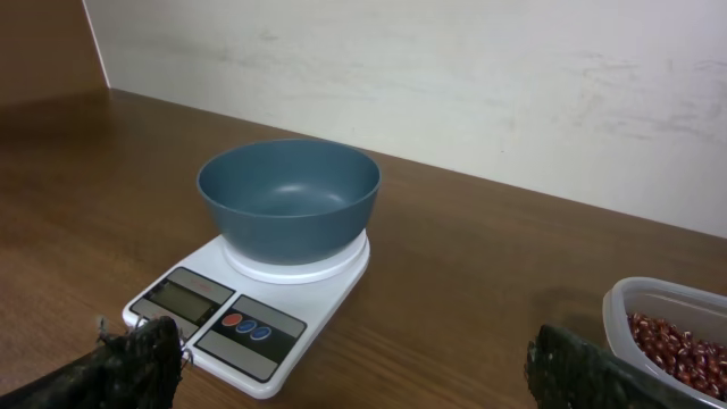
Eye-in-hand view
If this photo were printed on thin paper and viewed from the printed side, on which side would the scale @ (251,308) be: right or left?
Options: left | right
left
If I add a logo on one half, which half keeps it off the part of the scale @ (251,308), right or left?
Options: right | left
right
